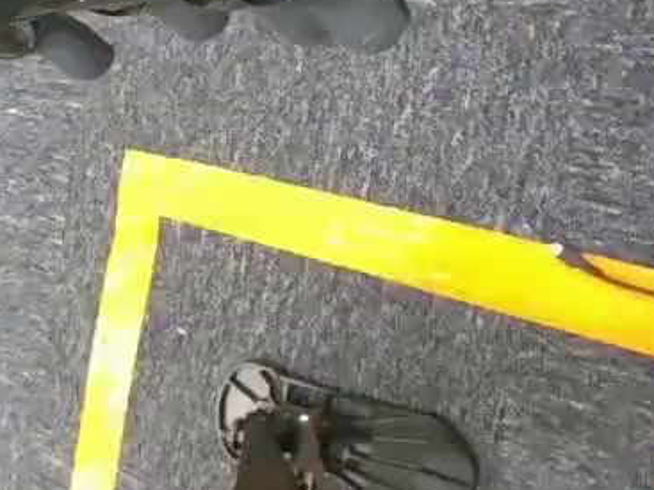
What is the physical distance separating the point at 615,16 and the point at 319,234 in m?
0.271

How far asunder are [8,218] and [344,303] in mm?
419

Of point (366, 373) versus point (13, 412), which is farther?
point (13, 412)

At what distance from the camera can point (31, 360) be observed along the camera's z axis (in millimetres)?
821

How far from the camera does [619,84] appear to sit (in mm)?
566

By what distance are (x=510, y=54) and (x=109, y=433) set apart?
0.531 m

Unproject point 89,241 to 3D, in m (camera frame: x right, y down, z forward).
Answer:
(-0.249, -0.004, 0.775)

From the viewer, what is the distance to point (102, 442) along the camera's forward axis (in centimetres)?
78.3

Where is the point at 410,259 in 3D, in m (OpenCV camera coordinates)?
(0.064, 0.012, 0.629)

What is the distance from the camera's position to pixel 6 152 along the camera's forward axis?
82.2cm

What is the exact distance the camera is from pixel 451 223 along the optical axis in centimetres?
61.5

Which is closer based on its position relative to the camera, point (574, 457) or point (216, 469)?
point (574, 457)

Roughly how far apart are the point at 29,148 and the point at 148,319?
241 millimetres

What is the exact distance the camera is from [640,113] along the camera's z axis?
0.561 meters

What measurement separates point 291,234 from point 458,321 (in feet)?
0.530

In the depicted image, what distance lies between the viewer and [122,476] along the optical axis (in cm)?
77.5

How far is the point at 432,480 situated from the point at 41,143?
20.62 inches

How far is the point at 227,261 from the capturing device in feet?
2.304

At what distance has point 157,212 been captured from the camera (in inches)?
28.92

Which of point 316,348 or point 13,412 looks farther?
point 13,412

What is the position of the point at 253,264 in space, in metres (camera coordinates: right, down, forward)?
(-0.068, 0.018, 0.691)
